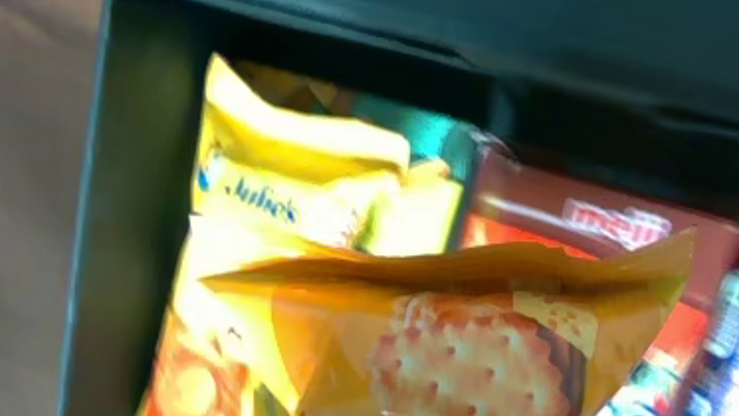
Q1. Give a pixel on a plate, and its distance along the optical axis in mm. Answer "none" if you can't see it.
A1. none

Q2. Please report the distance between the lens and pixel (x=662, y=84).
A2. roughly 117 millimeters

Q3. How far is pixel (x=234, y=191) from where the picture was taken?
A3. roughly 168 millimeters

